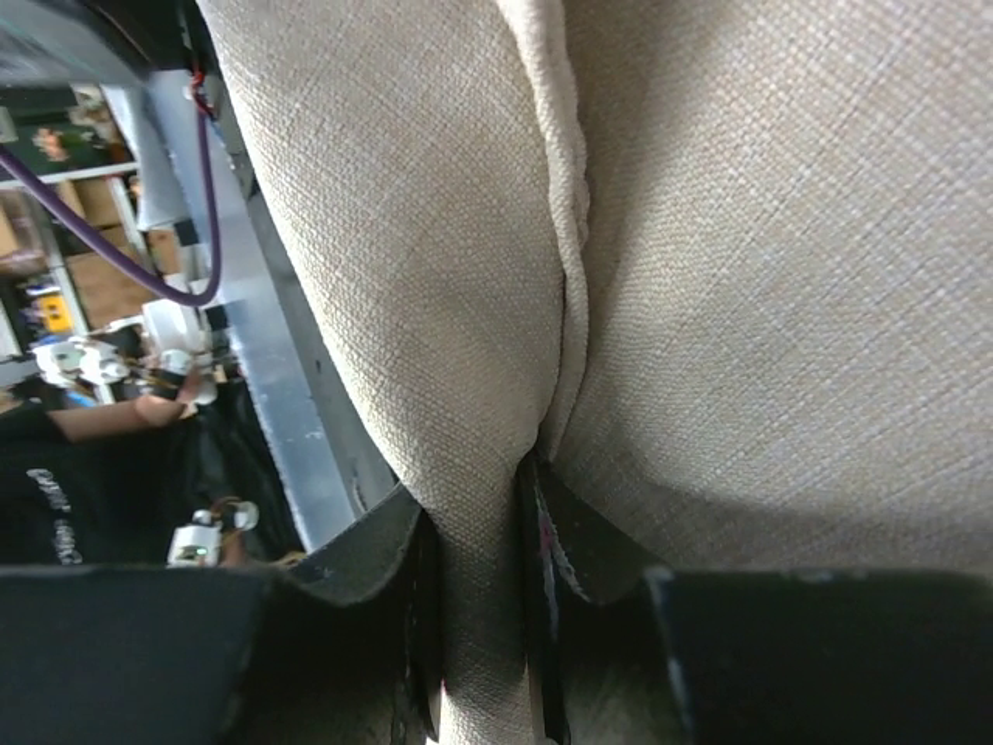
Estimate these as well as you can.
does the gripper need to shift left to line up with the cloth near [747, 365]
Yes or no?
No

What distance separates the cloth near [747, 365] from the camera (centimeters)? Round it. Spell it out.
Nine centimetres

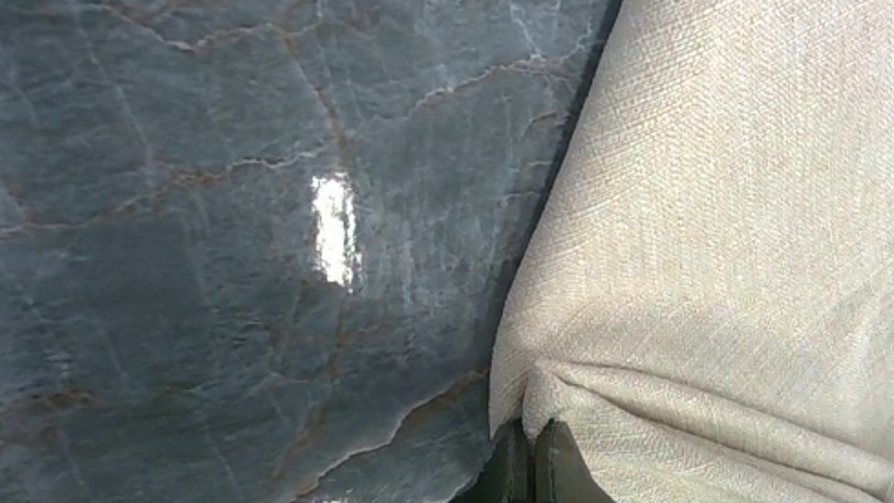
does the gripper need to shift left to line up with the cloth near [830, 211]
Yes or no?
No

What distance separates the cloth near [830, 211] from the camera (centimeters)? Round it. Spell it out.
Nineteen centimetres

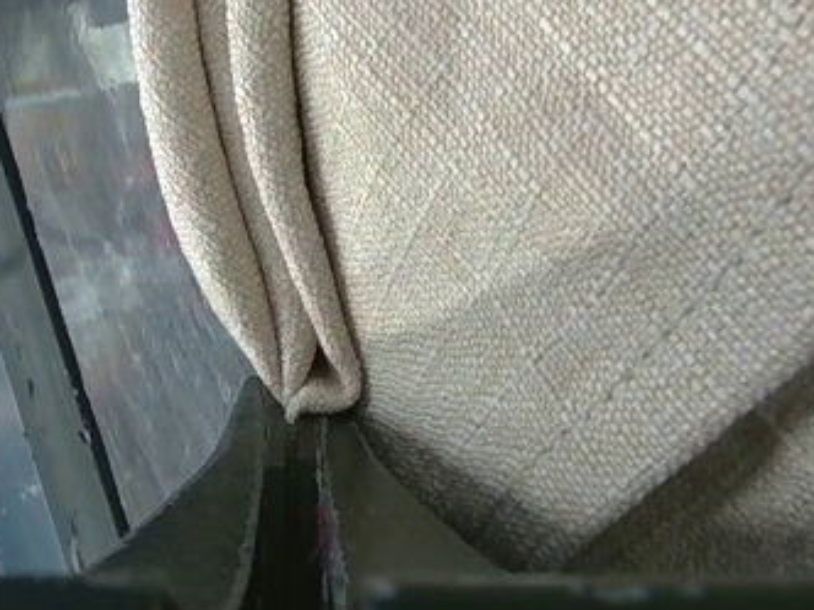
does the gripper need to shift left to line up with the cloth near [587, 25]
Yes or no?
No

What distance separates the cloth near [587, 25] from the camera (centimeters)? Round it. Spell it out.
Eight centimetres

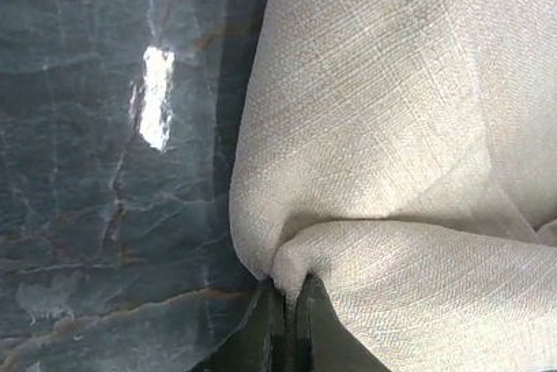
does the gripper need to shift left to line up with the cloth near [484, 131]
Yes or no?
No

What distance separates the cloth near [484, 131] from the camera (centimeters)? Round it. Spell it out.
Sixteen centimetres

